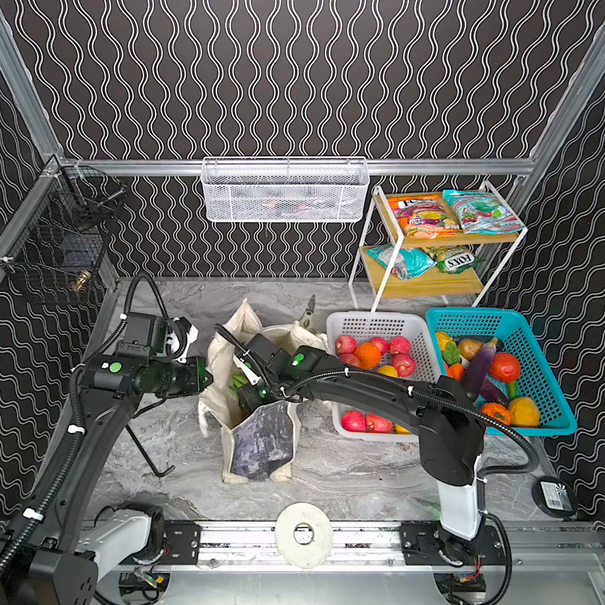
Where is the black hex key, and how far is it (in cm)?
(172, 467), 85.8 cm
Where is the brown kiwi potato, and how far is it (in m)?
(468, 348), 1.006 m
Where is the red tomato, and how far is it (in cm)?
(505, 368), 94.5 cm
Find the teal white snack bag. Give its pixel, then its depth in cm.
(410, 262), 101.6 cm
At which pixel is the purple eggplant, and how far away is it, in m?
(478, 367), 0.959 m
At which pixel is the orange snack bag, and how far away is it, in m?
(425, 216), 0.844 m
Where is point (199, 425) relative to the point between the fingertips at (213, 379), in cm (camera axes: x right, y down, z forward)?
-1.8, 7.9, -4.4
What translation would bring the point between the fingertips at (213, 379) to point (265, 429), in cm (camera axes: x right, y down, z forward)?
10.7, 9.3, -2.7
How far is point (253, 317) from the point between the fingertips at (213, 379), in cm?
15.9
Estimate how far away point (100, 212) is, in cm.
92.7
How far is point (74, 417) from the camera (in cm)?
46.9
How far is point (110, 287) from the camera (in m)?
1.261
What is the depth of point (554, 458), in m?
0.898
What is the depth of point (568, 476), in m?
0.850
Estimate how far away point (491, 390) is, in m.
0.944
